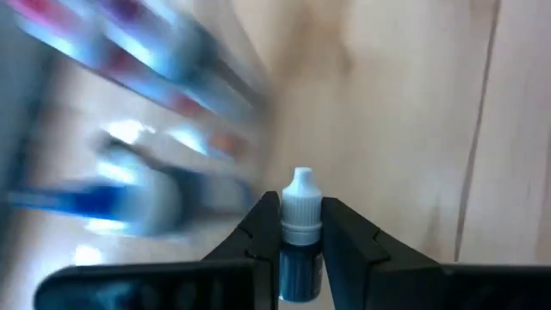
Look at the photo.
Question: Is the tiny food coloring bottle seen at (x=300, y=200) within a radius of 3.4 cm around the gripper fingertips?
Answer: yes

